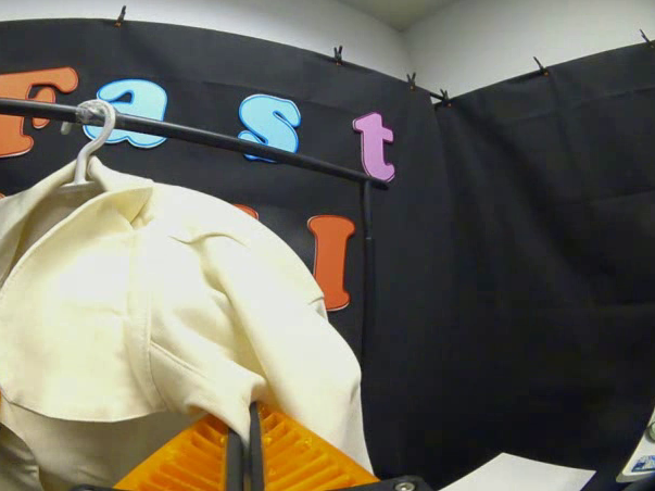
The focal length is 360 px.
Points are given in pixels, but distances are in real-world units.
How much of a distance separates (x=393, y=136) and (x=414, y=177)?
20.9 cm

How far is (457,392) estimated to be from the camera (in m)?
1.298

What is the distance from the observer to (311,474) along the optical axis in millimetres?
85

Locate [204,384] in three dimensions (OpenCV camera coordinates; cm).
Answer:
(-4.5, 6.2, 12.0)

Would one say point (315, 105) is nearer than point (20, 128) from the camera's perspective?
No

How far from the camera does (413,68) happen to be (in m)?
2.408

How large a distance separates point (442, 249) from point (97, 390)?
1494 millimetres

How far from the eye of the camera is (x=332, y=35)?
2.022m

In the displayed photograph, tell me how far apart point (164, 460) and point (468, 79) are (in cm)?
256.6

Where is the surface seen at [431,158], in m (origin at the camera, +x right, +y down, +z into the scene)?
(0.485, -0.429, 1.476)

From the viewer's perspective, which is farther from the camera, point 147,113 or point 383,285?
point 383,285

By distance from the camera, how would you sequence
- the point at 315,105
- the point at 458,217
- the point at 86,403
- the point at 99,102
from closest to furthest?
the point at 86,403 < the point at 99,102 < the point at 315,105 < the point at 458,217

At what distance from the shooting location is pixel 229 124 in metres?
0.975

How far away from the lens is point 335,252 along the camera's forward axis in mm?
1120

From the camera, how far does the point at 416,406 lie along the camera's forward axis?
4.240 feet

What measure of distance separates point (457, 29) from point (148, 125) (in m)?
2.678

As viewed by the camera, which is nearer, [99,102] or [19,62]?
[99,102]

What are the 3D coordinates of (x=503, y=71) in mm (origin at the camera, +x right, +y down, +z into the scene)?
(1223, -1201, 1764)

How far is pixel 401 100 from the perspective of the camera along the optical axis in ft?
4.655

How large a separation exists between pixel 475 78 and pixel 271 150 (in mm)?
2184

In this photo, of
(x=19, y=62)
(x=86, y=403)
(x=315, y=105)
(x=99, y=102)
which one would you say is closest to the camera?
(x=86, y=403)

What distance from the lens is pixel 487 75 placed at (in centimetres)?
187.2

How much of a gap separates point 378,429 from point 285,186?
1085mm
